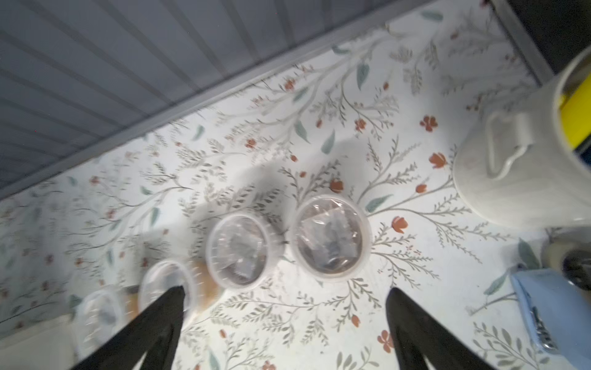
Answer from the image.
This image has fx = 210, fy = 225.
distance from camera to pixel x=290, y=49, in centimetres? 29.5
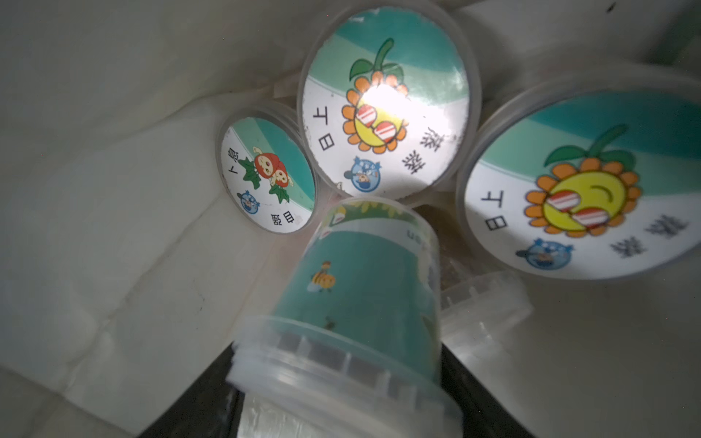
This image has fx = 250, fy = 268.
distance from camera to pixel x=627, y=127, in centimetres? 8.1
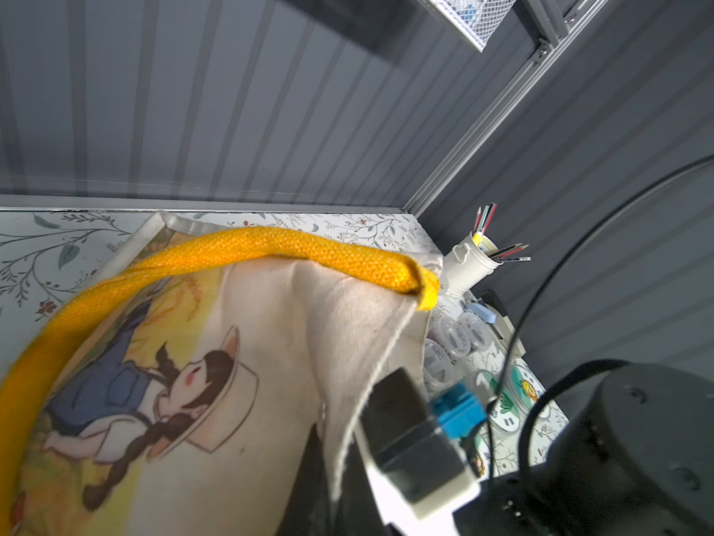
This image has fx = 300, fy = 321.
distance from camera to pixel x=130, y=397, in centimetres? 11.3
